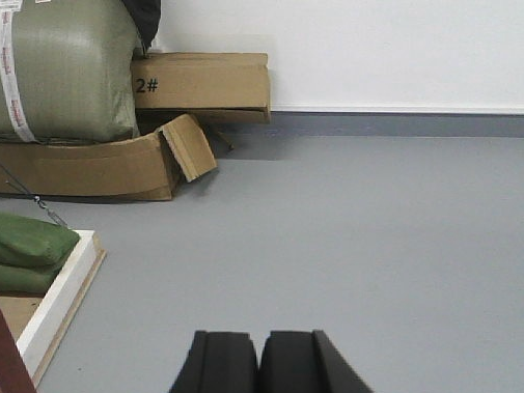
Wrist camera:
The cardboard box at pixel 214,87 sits 188 centimeters from the camera.
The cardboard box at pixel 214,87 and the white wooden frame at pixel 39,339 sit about 108 centimeters from each other.
